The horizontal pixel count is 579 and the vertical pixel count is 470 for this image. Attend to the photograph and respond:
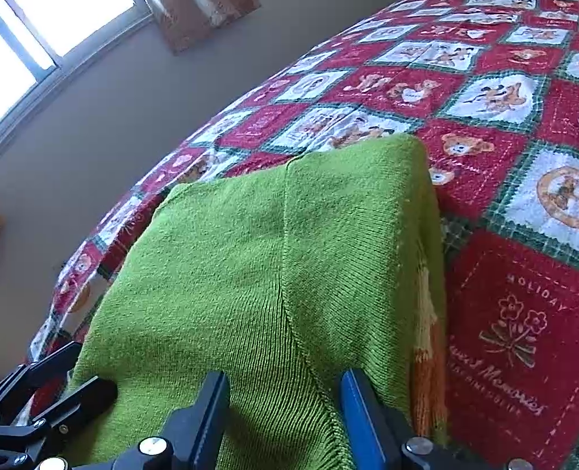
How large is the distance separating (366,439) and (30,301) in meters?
1.48

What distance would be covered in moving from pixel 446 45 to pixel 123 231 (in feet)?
1.40

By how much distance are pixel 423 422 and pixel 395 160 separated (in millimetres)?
120

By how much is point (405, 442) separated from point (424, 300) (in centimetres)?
6.0

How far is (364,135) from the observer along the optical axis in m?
0.27

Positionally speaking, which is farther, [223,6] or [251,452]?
[223,6]

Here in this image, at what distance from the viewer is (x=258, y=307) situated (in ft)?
0.47

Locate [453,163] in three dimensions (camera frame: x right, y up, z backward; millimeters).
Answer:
(104, 49, -205)

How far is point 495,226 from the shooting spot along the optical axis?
0.16 meters

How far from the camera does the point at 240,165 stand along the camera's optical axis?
13.01 inches

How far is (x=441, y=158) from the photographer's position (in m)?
0.21

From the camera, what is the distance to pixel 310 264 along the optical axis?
147 millimetres

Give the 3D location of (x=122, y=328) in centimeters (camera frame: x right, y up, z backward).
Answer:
(-9.5, -5.0, -17.6)

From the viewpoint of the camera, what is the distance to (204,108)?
1.28 m

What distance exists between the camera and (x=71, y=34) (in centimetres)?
96.4

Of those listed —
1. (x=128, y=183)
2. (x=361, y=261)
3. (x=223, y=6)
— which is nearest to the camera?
(x=361, y=261)

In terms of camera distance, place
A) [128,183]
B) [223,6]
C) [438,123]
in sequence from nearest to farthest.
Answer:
[438,123] → [223,6] → [128,183]

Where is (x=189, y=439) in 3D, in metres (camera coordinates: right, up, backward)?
(-0.026, -0.051, -0.075)

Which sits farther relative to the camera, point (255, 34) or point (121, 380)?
point (255, 34)

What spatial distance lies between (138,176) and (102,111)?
295 millimetres

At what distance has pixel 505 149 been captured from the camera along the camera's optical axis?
0.19 meters

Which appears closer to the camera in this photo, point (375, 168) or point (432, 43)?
point (375, 168)

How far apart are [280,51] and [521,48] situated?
1259mm
